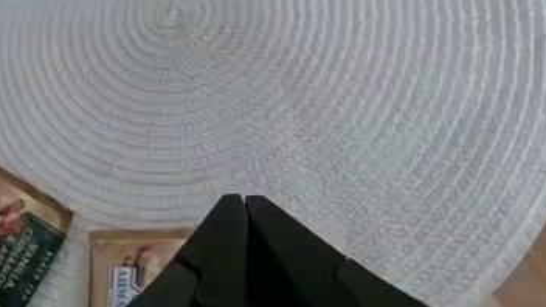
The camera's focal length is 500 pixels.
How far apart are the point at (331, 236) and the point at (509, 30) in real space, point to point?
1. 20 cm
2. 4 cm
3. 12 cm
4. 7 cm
3
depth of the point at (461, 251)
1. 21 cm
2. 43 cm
1
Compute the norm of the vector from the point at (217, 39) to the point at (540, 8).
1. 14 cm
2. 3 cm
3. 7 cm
1
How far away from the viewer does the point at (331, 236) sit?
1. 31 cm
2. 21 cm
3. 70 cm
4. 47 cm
2
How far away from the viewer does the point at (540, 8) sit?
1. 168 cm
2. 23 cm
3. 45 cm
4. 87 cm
2
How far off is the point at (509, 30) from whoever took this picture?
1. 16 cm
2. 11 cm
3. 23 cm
3
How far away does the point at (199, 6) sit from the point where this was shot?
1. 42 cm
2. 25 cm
2
